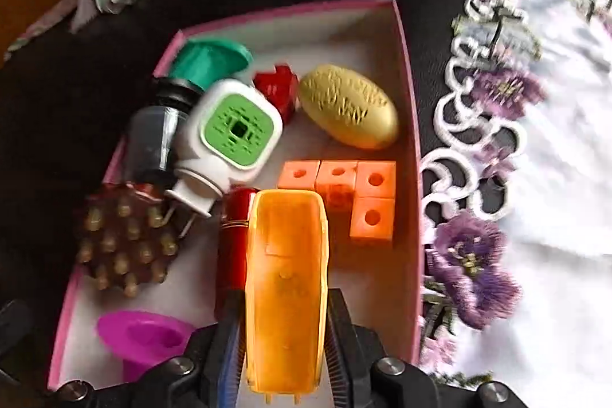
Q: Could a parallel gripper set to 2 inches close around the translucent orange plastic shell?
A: yes
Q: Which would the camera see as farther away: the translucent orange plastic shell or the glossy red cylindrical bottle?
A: the glossy red cylindrical bottle
